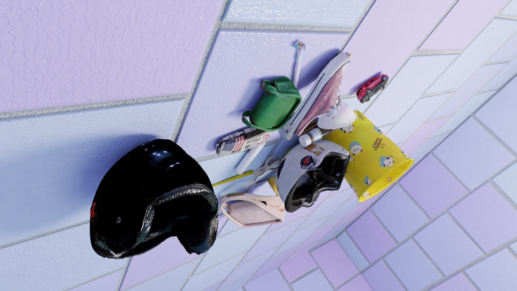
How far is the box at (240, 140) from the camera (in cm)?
97.7
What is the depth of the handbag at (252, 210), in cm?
128.8
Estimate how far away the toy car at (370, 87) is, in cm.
116.9
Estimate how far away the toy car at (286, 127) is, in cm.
102.3
